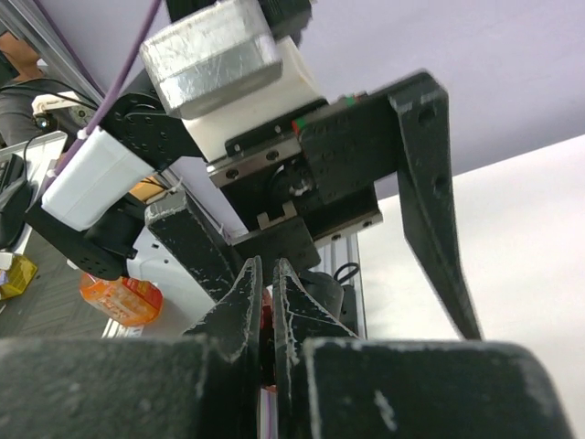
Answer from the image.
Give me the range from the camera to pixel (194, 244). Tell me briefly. I'd say 171 millimeters.
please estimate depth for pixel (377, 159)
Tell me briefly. Estimated at 187 millimeters.
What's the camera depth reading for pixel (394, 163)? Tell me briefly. Pixel (394, 163) sits about 189 millimeters away.
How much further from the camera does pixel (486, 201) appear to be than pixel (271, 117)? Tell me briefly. By about 439 millimeters.
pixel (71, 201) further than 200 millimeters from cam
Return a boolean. True
